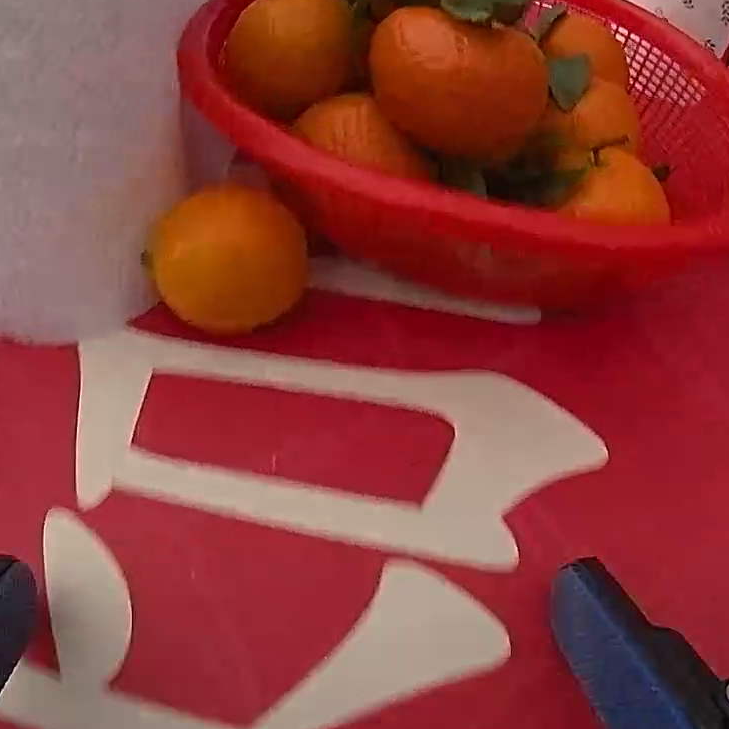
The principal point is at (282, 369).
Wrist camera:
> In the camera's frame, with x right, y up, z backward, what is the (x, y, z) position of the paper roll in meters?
(-0.050, 0.059, -0.088)
